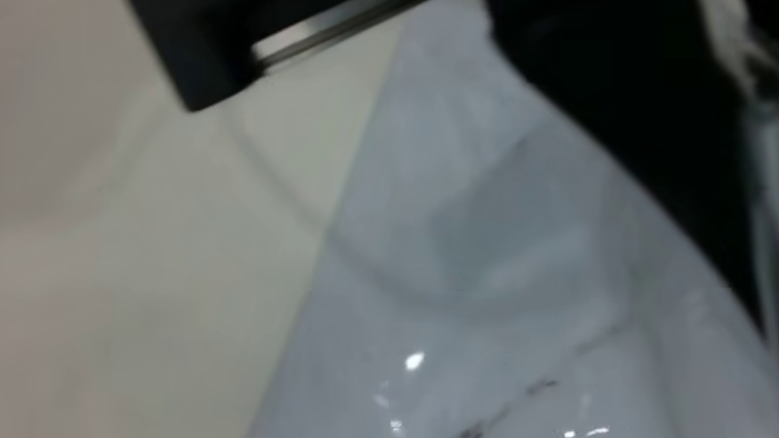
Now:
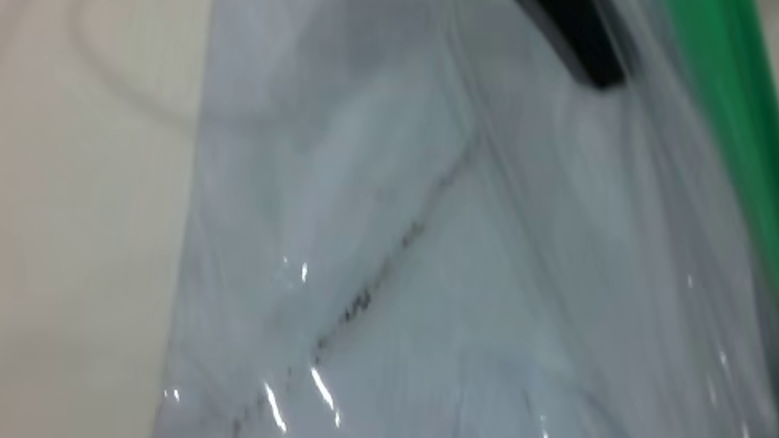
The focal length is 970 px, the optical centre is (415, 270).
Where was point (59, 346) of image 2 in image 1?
[175, 326]
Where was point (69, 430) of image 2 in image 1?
[179, 406]
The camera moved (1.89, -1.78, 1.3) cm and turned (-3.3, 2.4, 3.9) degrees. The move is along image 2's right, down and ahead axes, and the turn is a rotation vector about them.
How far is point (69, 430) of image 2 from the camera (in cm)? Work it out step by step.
Match in image 1: (179, 406)
Lens distortion: small
Without the rotation = (179, 406) rotated by (3.3, -2.4, -3.9) degrees = (145, 368)
Shift in x = 145 - 69 = 76 px
Pixels from centre = 145 - 415 = -270 px
Depth = (focal length * move right - pixels from centre * move ahead) / shift = (970 * 1.89 - (-270) * 1.3) / 76 = (1833.3 - (-351)) / 76 = 2184.3 / 76 = 28.7 cm
